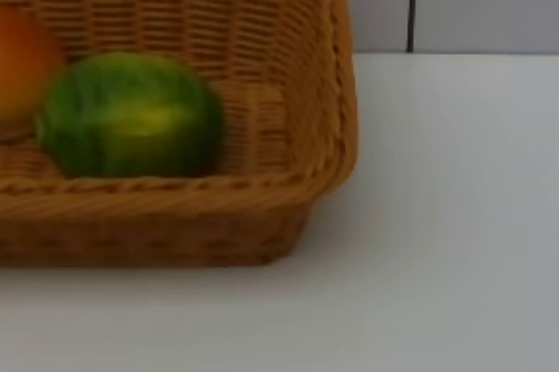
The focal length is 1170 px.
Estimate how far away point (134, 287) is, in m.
0.54
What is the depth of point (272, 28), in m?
0.63
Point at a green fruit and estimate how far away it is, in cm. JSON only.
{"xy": [123, 115], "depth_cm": 52.0}
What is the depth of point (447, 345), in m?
0.52
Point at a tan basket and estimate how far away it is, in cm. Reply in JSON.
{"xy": [257, 24], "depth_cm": 63.2}
